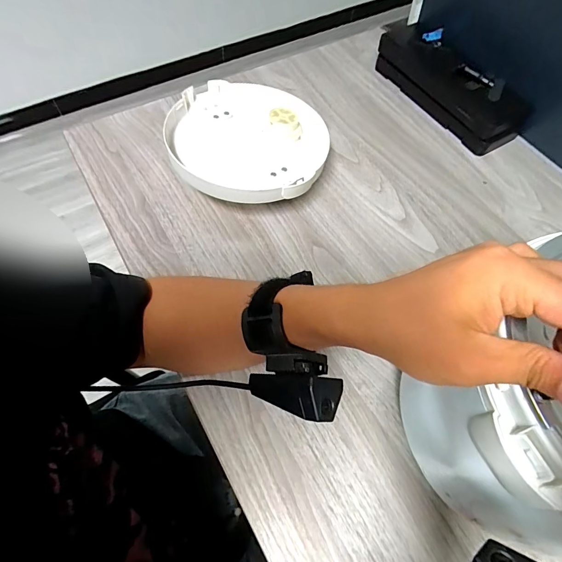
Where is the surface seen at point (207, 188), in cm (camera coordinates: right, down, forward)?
(-8.3, -10.4, 41.0)

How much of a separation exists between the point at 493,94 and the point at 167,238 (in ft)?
1.609

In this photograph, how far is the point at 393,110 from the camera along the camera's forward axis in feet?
1.898

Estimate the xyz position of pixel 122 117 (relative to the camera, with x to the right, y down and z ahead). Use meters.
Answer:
(-0.239, -0.246, 0.550)

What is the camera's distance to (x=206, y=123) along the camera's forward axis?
1.645 ft

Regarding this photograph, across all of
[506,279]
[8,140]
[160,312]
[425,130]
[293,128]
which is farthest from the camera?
[8,140]

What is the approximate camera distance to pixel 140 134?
1.742 feet

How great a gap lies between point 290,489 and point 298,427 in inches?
2.09

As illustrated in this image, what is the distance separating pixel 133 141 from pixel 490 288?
20.20 inches

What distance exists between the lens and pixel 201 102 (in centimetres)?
50.5

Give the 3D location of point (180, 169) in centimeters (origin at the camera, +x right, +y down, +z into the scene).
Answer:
(-11.2, -12.5, 41.0)

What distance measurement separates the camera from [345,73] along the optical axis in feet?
1.986

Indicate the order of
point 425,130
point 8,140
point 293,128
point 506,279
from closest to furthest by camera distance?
point 506,279, point 293,128, point 425,130, point 8,140

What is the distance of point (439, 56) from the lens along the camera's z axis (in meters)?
0.568

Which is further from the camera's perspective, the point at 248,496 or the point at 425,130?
the point at 425,130

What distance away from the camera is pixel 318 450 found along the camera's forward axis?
34.4 cm

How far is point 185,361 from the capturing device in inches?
11.61

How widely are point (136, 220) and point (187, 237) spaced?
0.070 m

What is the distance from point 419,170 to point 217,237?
0.298 m

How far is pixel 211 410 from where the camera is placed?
13.98 inches

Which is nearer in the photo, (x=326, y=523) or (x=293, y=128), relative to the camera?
(x=326, y=523)

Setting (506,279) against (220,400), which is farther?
(220,400)

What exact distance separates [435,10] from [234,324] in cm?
62.9
